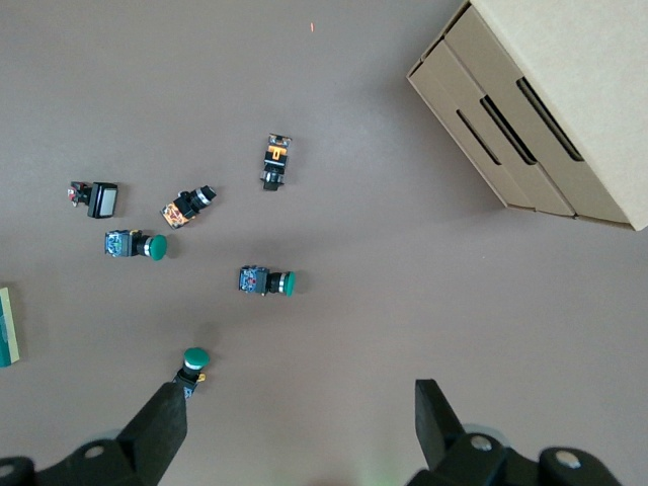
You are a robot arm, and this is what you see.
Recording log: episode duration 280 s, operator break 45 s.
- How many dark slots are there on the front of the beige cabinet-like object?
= Three slots
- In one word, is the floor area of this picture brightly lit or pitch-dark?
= Bright
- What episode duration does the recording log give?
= 280 s
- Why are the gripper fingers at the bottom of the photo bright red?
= The gripper fingers are black, not bright red.
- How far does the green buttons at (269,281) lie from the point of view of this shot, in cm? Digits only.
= 57.6
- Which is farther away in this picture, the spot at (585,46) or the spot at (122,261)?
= spot at (122,261)
